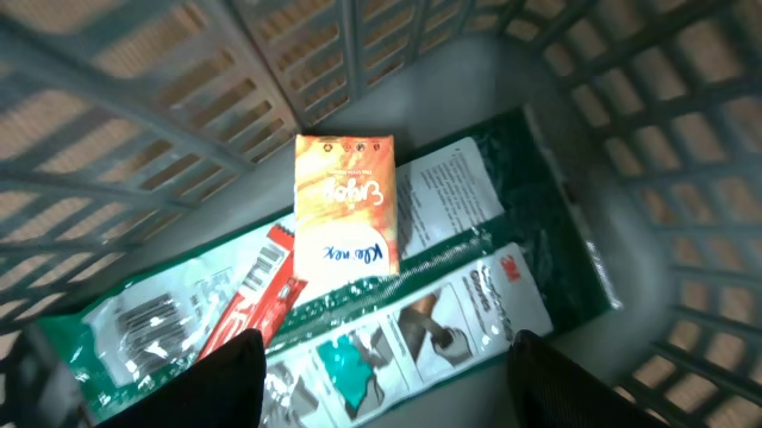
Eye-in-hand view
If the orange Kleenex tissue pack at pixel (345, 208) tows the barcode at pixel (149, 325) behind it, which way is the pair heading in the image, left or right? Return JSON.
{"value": "right"}

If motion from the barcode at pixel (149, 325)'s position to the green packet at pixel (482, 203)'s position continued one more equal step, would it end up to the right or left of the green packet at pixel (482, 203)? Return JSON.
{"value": "right"}

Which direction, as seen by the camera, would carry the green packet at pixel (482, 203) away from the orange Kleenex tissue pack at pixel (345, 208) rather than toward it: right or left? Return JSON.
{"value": "right"}

